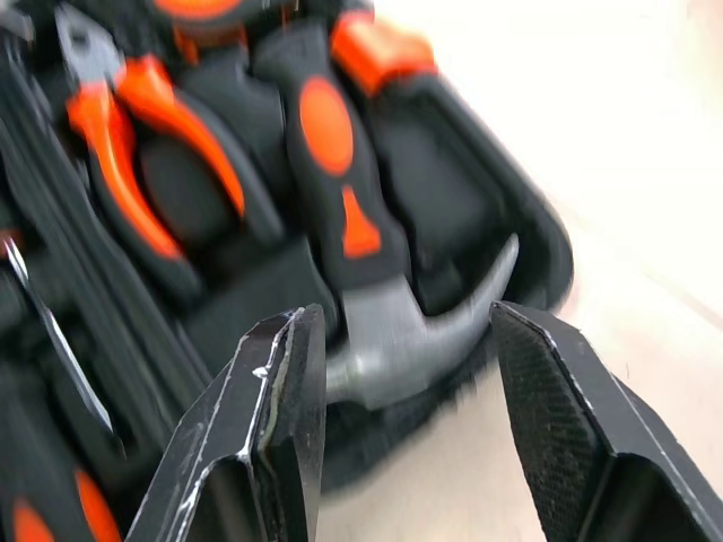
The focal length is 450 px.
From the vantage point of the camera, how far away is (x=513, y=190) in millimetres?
158

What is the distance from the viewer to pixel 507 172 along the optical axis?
15.9 centimetres

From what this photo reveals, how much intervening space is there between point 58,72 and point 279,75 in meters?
0.096

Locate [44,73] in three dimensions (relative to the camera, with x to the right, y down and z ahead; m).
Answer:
(-0.131, -0.085, 0.184)

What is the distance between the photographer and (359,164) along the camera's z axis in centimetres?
16.2

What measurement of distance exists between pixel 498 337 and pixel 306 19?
0.161 meters

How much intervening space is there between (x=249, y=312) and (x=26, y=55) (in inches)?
5.93

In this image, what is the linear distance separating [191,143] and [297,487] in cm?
14.4

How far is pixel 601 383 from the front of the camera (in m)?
0.064

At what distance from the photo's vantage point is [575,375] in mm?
65

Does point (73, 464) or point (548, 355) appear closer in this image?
point (548, 355)

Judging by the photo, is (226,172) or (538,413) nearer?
(538,413)

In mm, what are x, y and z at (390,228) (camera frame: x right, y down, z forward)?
(12, -16, 158)

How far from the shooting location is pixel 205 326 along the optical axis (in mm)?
150

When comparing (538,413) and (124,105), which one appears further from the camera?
(124,105)

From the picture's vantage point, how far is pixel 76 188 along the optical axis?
0.531 ft

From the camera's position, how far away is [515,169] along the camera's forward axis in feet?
0.523

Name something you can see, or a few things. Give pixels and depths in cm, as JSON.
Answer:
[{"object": "hammer", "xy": [339, 215], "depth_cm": 15.7}]
